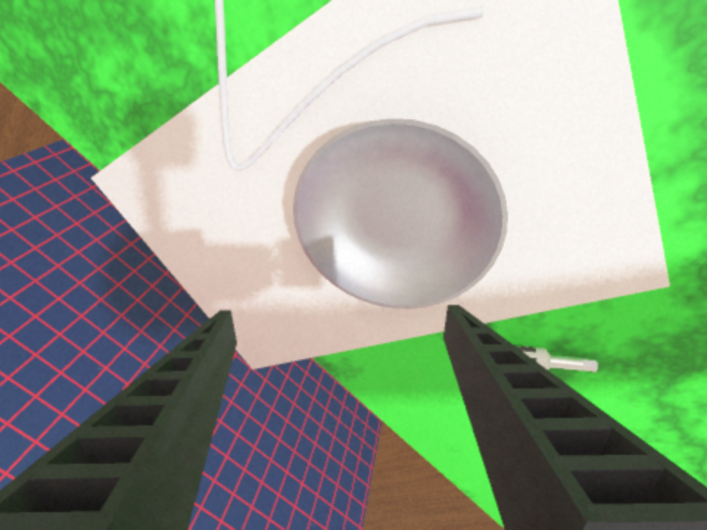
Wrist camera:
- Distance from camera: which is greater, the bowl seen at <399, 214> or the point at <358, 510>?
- The farther one is the point at <358, 510>.
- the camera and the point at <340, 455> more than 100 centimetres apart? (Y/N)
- N
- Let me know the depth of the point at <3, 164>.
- Looks like 56.2 centimetres.
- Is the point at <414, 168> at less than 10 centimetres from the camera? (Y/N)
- N
